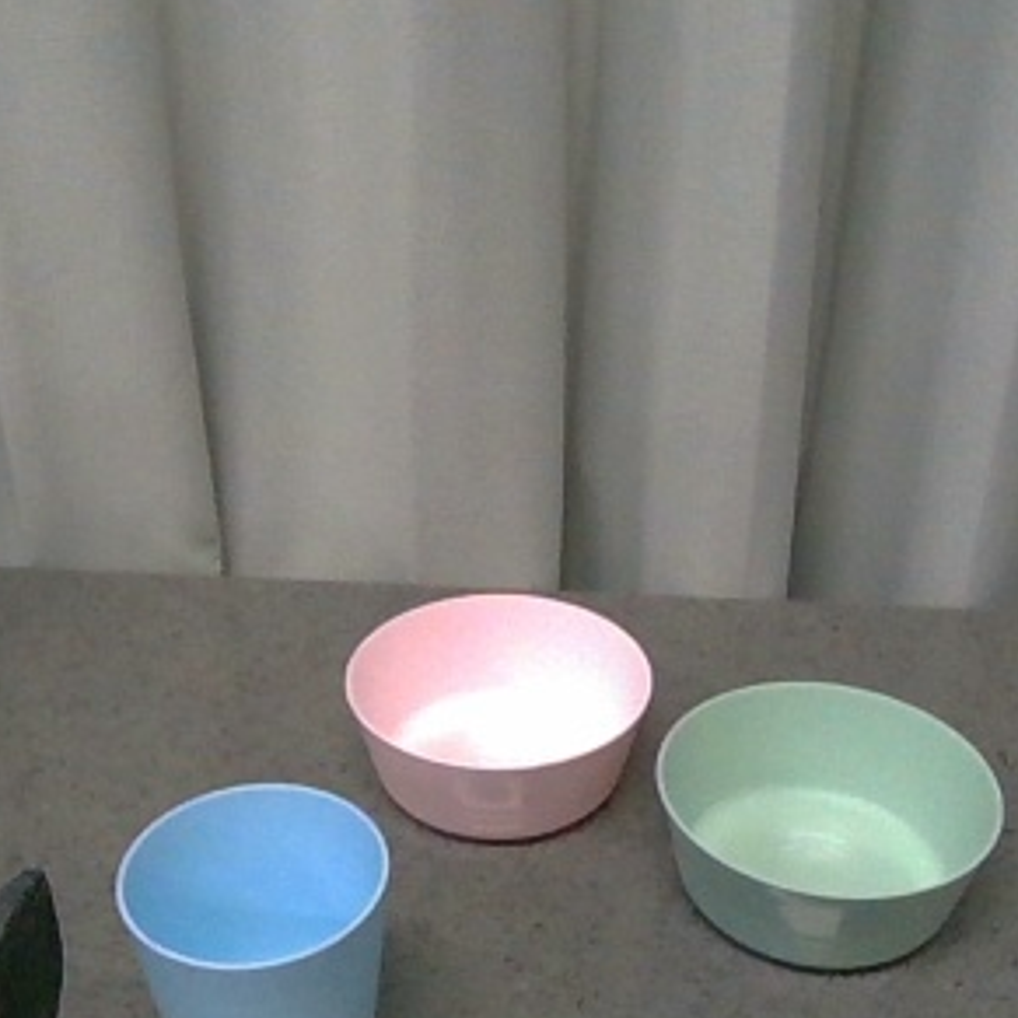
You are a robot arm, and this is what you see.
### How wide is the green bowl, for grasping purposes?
about 11.4 cm

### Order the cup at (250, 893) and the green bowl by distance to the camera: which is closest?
the cup

